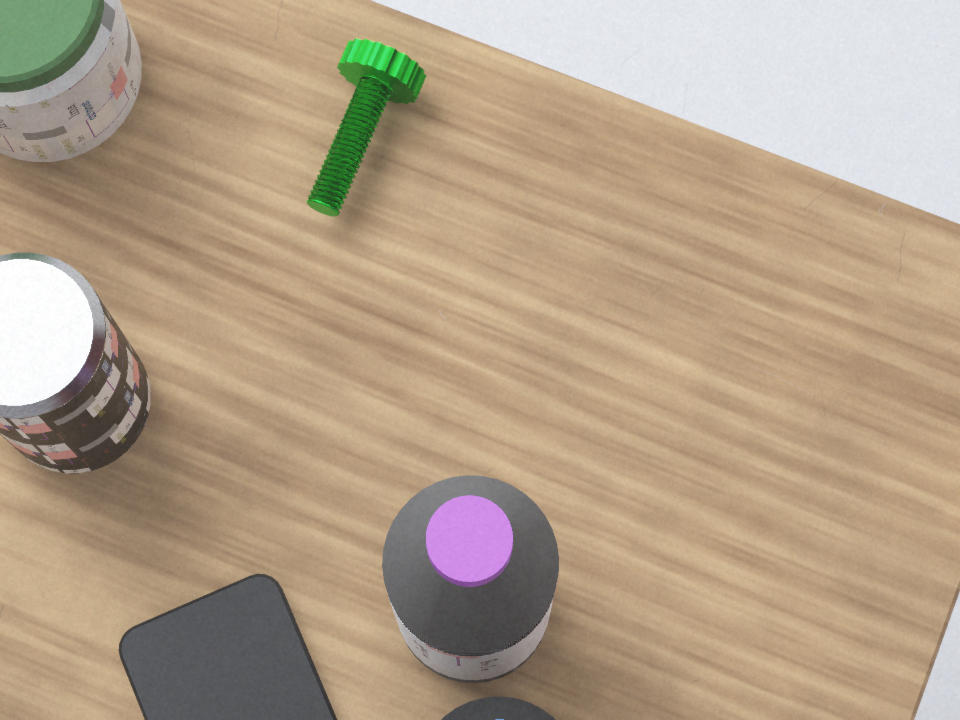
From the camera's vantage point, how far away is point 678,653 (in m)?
0.908

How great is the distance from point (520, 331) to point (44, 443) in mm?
215

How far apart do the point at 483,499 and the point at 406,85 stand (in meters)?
0.266

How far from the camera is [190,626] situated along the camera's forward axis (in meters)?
0.903

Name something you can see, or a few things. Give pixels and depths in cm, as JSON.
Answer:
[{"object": "can", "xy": [65, 369], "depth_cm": 81.3}]

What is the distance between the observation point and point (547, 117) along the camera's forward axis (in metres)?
0.965

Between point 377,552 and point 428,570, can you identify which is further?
point 377,552

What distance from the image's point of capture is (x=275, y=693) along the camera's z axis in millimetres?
896

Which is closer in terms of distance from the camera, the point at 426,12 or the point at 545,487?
the point at 545,487

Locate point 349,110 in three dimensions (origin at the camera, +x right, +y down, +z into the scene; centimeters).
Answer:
(-5.8, -11.1, 94.3)

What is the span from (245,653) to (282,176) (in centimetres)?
21.5

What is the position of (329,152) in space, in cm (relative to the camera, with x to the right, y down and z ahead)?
(-6.6, -9.2, 94.0)

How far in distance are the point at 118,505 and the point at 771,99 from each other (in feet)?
3.209

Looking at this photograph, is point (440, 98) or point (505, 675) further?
point (440, 98)

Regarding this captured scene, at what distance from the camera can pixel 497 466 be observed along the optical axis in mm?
927

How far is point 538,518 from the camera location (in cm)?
78.4

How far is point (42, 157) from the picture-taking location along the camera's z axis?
0.949 metres

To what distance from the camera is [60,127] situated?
3.016ft
